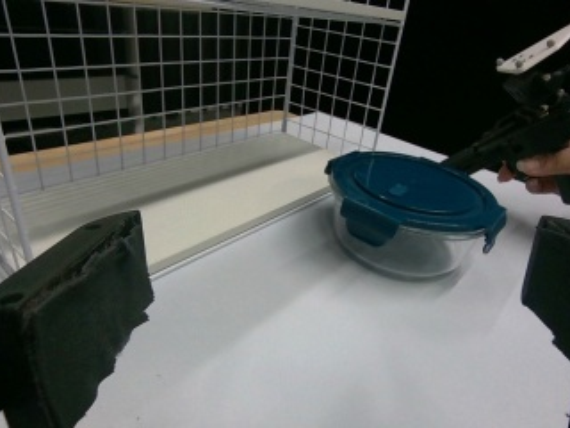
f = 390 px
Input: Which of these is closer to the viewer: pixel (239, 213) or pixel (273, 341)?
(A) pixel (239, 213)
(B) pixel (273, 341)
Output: B
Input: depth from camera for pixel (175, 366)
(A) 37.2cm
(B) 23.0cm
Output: B
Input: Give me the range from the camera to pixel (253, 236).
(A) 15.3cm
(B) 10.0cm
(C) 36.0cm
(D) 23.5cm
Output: C
